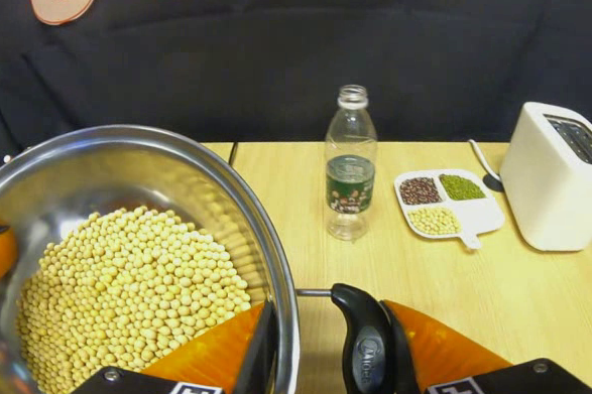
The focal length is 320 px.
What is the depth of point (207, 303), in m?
0.166
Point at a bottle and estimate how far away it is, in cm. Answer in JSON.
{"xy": [351, 133], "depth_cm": 33.2}
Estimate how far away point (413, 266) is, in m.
0.378
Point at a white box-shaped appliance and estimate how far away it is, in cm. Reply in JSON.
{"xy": [566, 173], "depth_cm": 30.4}
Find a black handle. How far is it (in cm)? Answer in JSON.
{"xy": [369, 340], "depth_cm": 10.1}
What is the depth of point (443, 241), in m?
0.407
